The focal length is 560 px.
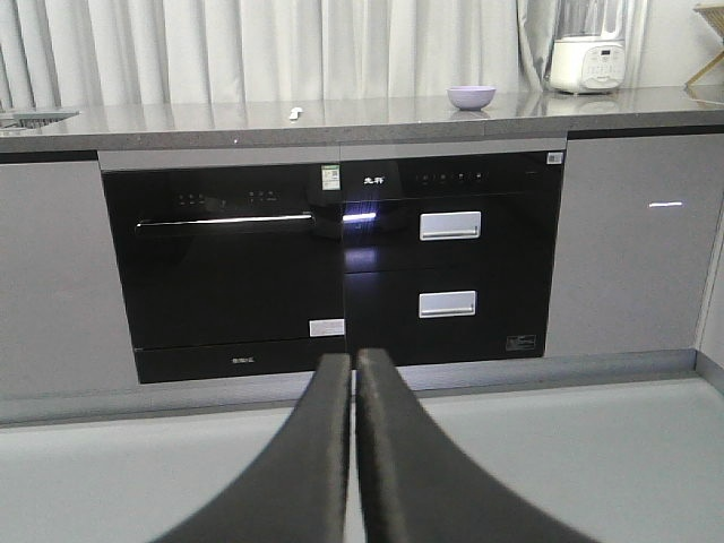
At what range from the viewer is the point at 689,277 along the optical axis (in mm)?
1633

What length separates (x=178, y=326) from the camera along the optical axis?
5.108ft

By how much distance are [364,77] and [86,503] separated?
1502mm

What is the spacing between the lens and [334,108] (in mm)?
1752

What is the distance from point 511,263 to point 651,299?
17.36 inches

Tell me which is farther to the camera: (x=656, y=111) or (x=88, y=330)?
(x=88, y=330)

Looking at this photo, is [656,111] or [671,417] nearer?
[656,111]

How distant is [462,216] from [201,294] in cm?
73.0

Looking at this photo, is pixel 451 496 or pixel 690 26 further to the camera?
pixel 690 26

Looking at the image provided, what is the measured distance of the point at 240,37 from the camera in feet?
6.243

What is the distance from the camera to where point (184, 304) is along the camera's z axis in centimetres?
153.4

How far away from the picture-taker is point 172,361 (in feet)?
5.246

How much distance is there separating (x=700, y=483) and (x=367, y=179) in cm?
107.9

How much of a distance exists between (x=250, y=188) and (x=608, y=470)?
112.6 centimetres

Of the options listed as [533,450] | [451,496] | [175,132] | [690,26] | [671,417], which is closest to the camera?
[451,496]

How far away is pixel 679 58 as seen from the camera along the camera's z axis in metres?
2.021

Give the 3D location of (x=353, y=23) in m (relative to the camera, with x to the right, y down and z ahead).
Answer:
(0.019, -0.767, 1.925)

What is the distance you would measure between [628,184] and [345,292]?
2.651 ft

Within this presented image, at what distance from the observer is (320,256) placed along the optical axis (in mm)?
1521

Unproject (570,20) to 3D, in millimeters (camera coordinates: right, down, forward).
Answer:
(746, -766, 1909)

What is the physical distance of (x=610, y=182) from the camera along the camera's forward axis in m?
1.506

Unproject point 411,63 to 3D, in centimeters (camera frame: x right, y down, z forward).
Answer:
(21.8, -63.9, 195.3)

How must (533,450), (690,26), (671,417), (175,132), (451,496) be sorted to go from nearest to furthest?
(451,496) < (175,132) < (533,450) < (671,417) < (690,26)
